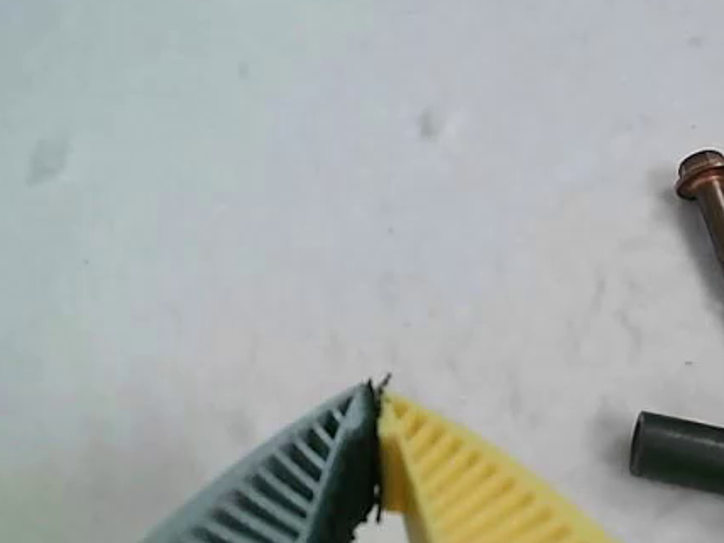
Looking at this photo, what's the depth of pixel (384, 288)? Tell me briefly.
It's 25.0 cm away.

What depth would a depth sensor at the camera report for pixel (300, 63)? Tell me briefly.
It's 30.7 cm away.

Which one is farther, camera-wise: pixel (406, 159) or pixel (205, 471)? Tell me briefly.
I think pixel (406, 159).

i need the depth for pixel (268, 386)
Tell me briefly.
Roughly 23.9 cm.

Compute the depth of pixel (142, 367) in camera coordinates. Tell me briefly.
It's 24.8 cm away.

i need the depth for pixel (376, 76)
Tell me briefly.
Close to 29.9 cm.

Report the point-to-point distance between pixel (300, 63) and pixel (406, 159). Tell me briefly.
It comes to 6.7 cm.

